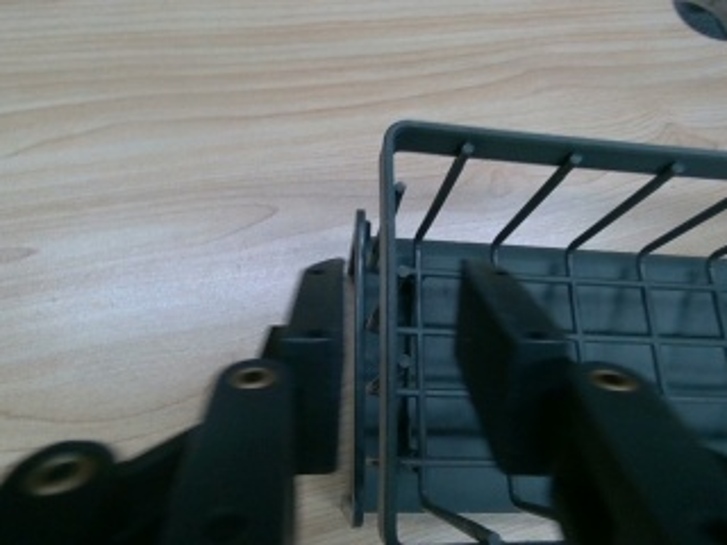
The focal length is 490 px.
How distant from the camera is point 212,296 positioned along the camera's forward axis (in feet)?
0.653

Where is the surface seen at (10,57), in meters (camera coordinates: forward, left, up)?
(0.222, 0.163, 0.099)

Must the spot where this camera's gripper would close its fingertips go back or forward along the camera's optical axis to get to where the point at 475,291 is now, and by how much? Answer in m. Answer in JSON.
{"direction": "back", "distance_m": 0.019}

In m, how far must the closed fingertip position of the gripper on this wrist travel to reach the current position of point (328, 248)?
0.103

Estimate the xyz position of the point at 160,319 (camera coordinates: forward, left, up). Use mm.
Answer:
(193, 80, -18)

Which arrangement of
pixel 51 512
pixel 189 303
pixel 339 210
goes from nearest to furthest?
pixel 51 512 → pixel 189 303 → pixel 339 210

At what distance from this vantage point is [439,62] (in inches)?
9.98

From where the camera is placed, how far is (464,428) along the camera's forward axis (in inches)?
7.20

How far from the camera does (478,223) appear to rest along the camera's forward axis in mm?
226

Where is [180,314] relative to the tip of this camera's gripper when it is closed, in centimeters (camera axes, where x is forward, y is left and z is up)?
(8.1, 8.0, -0.9)

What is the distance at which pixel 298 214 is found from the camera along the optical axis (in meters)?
0.216

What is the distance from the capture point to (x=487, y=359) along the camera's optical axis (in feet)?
0.286

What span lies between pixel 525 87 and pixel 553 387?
0.716 ft

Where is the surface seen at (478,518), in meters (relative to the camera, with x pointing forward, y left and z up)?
(0.182, -0.042, -0.091)

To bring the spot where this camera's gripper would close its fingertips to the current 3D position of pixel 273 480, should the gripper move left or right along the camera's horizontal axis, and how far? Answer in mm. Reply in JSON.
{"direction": "left", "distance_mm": 17}

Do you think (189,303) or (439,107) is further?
(439,107)

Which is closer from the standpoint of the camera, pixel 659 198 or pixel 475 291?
pixel 475 291

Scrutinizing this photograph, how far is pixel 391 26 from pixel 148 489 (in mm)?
255

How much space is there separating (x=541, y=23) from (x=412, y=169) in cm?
12.3

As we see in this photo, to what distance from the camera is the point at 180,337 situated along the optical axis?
19.2 cm

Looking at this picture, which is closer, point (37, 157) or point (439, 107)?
point (37, 157)

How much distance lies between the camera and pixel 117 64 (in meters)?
0.229

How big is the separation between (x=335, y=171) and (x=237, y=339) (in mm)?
87

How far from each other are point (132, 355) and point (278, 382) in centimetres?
14.1

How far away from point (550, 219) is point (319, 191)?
10.8cm

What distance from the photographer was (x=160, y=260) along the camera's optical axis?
0.201m

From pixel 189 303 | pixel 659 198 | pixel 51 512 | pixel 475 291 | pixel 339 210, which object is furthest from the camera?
pixel 659 198
